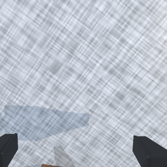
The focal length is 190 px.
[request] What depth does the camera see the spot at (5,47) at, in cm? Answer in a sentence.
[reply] The spot at (5,47) appears at a camera distance of 18.9 cm.
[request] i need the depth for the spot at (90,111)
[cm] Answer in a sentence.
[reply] The range from the camera to the spot at (90,111) is 20.4 cm.
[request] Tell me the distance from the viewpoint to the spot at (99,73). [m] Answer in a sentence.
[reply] From the lens, the spot at (99,73) is about 0.195 m away.
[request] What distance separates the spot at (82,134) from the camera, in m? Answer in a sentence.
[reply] The z-distance from the camera to the spot at (82,134) is 0.211 m.
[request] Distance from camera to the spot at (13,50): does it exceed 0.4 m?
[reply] no
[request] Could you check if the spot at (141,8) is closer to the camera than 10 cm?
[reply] no
